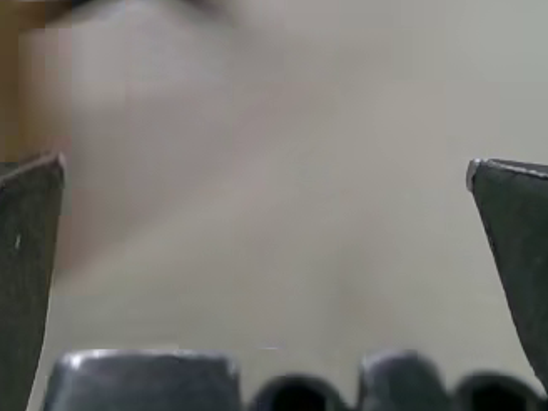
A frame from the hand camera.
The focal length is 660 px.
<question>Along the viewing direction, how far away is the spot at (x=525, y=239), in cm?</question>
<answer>9.2 centimetres</answer>
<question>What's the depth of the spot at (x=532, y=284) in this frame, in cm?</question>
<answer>9.1 centimetres</answer>
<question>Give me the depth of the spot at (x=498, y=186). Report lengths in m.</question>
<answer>0.098 metres</answer>
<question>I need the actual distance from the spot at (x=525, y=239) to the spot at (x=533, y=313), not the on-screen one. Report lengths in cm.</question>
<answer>1.0 centimetres</answer>
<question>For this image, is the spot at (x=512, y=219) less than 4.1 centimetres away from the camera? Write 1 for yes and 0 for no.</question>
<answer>0</answer>
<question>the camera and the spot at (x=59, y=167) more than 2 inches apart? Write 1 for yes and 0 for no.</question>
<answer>1</answer>
